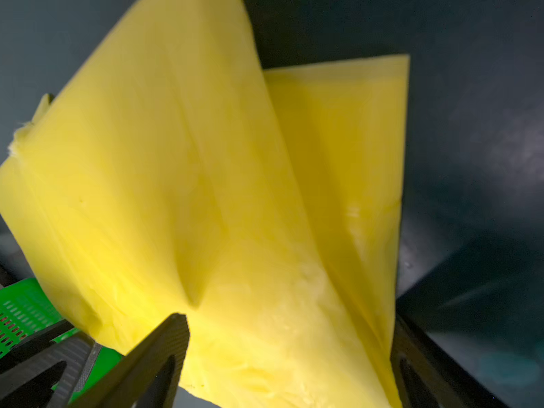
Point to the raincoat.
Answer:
[195, 194]

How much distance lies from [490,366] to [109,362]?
0.312 meters

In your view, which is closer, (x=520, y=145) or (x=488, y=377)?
(x=520, y=145)

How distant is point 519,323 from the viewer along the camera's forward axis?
71 mm

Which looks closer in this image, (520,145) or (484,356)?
(520,145)

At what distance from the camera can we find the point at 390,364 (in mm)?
92

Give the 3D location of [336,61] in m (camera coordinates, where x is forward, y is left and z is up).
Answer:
(0.060, -0.017, 0.036)

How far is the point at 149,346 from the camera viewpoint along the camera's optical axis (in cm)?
7.3

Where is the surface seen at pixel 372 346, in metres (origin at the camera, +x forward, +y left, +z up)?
(0.092, -0.041, -0.054)

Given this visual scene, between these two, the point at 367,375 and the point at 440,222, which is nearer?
the point at 440,222

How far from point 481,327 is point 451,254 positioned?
0.030 metres

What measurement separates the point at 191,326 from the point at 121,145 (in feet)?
0.332

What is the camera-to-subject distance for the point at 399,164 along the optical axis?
66 mm

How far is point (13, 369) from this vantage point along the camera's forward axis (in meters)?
0.154

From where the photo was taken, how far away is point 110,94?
0.293 feet

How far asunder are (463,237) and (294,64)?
0.069 metres

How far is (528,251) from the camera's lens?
0.202ft

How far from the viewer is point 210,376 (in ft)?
0.488

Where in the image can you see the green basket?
(1, 318)
